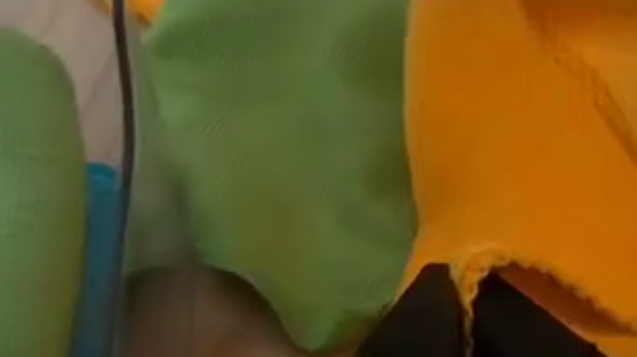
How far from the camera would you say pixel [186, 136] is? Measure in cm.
Roughly 22.1 cm.
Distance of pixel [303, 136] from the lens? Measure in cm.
Roughly 22.6 cm.
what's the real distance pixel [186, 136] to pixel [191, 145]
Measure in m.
Roughly 0.004 m.
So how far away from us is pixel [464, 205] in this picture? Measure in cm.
Roughly 12.2 cm.
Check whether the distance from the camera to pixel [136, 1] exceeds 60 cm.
No.
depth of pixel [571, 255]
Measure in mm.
Roughly 125 mm.
